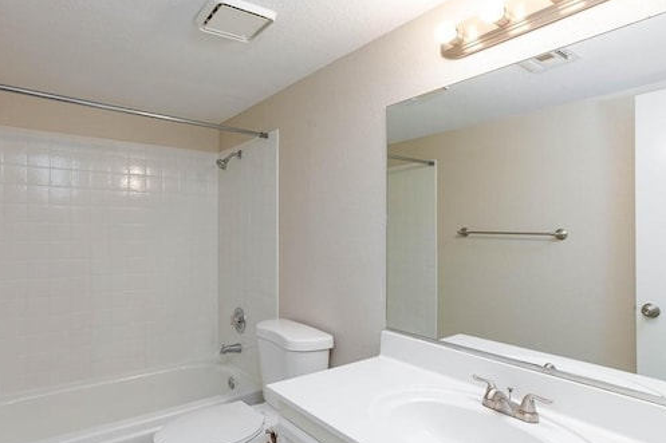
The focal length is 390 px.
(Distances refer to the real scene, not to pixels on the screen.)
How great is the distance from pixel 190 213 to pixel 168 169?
1.17 feet

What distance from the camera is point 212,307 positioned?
2935 millimetres

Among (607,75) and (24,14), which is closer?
(607,75)

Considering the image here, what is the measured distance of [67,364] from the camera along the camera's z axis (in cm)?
232

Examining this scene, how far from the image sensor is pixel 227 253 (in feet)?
9.35

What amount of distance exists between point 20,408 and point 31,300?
1.99ft

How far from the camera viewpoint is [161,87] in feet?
7.11

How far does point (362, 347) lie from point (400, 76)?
113cm

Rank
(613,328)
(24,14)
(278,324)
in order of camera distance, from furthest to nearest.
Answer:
1. (278,324)
2. (24,14)
3. (613,328)

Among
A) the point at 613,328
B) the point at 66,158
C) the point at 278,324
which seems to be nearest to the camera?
the point at 613,328

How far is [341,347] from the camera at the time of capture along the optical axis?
1797mm

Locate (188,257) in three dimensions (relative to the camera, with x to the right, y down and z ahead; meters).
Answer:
(-1.08, 0.27, 2.84)

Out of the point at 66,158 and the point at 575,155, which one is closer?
the point at 575,155

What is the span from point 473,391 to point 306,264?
1.02 m

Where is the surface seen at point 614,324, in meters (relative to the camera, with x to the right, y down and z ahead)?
(0.74, 0.27, 1.08)

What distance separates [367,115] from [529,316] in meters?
0.98

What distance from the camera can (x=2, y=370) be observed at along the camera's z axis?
2.10 meters

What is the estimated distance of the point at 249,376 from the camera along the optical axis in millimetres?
2454

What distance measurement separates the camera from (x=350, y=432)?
0.96m

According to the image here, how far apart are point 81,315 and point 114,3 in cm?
192

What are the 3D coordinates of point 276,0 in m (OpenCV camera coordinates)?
(-0.20, -0.77, 1.37)

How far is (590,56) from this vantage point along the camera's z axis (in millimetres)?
1112

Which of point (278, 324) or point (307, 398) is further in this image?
point (278, 324)
